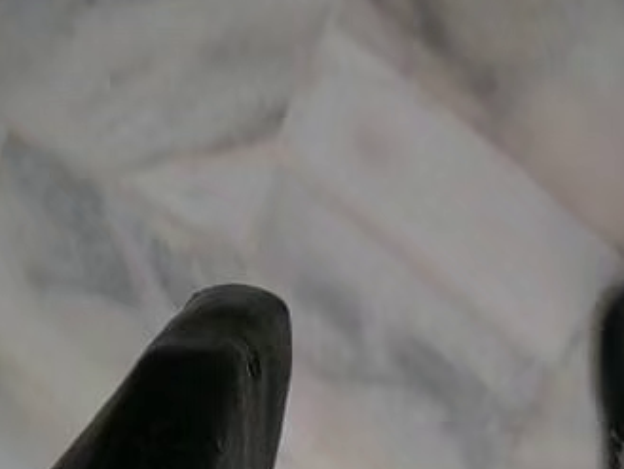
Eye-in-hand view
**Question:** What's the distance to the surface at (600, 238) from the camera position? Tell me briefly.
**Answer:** The surface at (600, 238) has a depth from the camera of 598 millimeters.

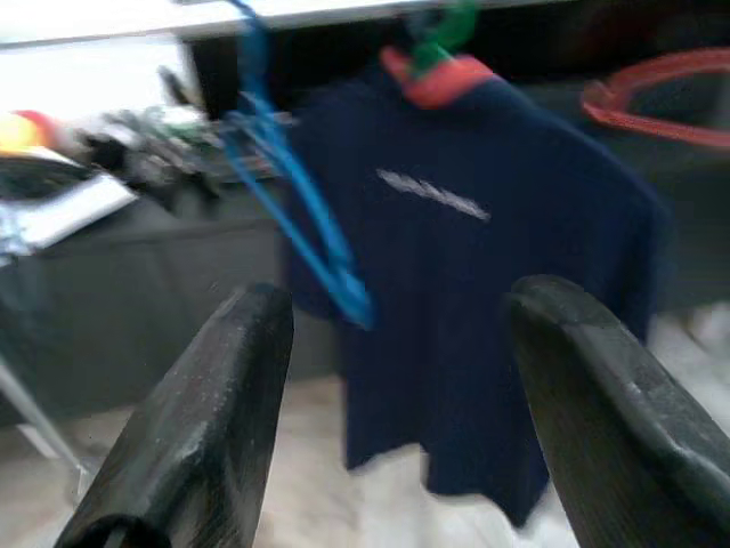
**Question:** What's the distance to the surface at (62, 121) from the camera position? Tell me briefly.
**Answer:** The surface at (62, 121) has a depth from the camera of 871 millimeters.

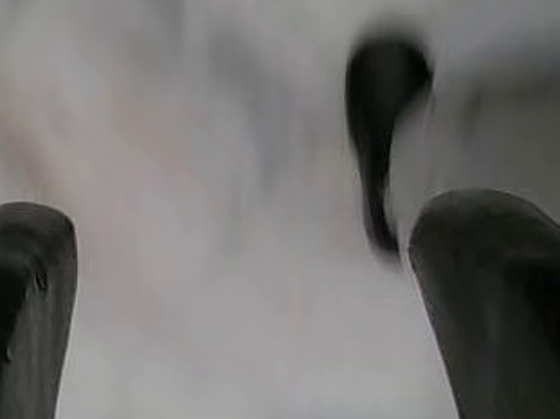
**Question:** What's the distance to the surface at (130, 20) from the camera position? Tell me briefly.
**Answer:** The surface at (130, 20) has a depth from the camera of 610 millimeters.

